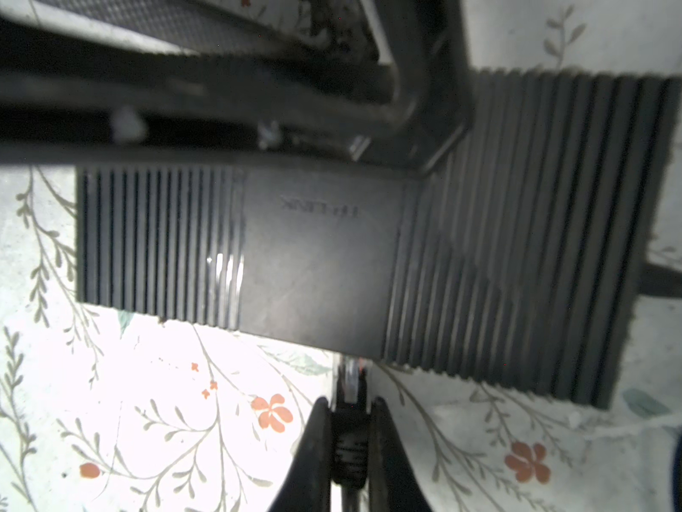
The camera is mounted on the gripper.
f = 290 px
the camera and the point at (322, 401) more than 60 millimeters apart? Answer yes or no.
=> yes
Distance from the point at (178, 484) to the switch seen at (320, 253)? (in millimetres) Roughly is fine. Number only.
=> 119
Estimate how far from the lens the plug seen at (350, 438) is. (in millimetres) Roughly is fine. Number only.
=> 82
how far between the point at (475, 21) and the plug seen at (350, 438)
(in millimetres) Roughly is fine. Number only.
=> 118
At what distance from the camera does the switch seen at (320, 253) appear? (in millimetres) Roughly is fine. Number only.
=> 70
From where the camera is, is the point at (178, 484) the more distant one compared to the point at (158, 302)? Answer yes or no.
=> yes
